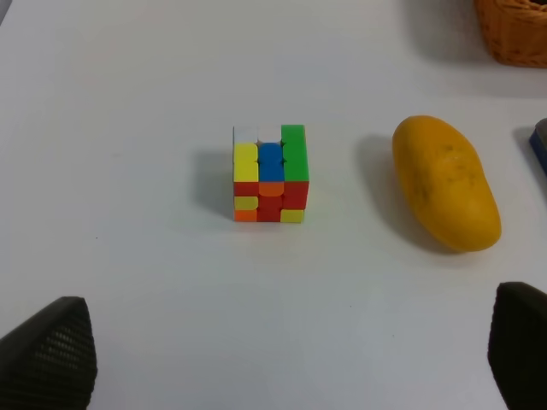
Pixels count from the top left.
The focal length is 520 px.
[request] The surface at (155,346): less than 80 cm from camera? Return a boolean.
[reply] True
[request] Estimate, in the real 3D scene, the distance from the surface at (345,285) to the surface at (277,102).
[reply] 18.0 cm.
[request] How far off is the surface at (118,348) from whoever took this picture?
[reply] 32.7 cm.
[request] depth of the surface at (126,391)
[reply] 31.3 cm.
